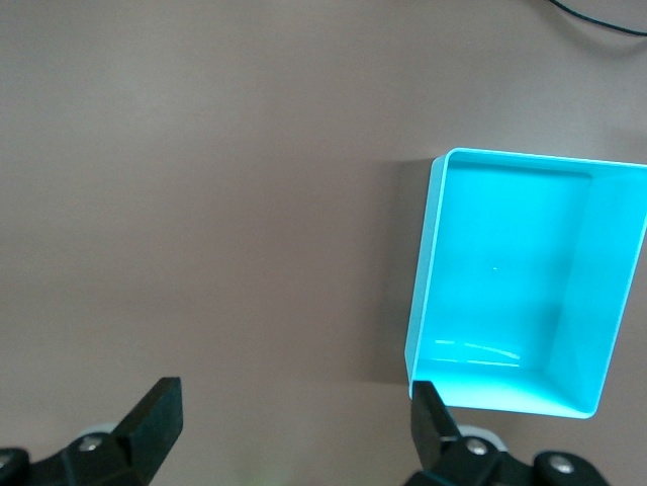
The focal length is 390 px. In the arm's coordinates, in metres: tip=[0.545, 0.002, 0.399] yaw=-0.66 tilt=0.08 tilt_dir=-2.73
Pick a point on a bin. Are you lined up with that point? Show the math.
Bin: pixel (423, 284)
Spot straight below the gripper: (326, 233)
Offset right in the image ≈ 0.125 m
Offset up in the image ≈ -0.057 m
Image right, in the arm's axes = (cos(yaw), sin(yaw)) = (cos(-0.66), sin(-0.66)) = (0.790, -0.613)
Image up, in the arm's axes = (-sin(yaw), cos(yaw)) = (0.613, 0.790)
Move = offset right × image right + offset up × image up = 0.125 × (0.790, -0.613) + (-0.057) × (0.613, 0.790) = (0.064, -0.122) m
Goal = tip + move = (0.545, 0.002) + (0.064, -0.122) = (0.609, -0.120) m
Length of the move = √(0.064² + (-0.122)²) = 0.138 m
Lined up (within 0.02 m)? 0.138 ≥ 0.02, so no
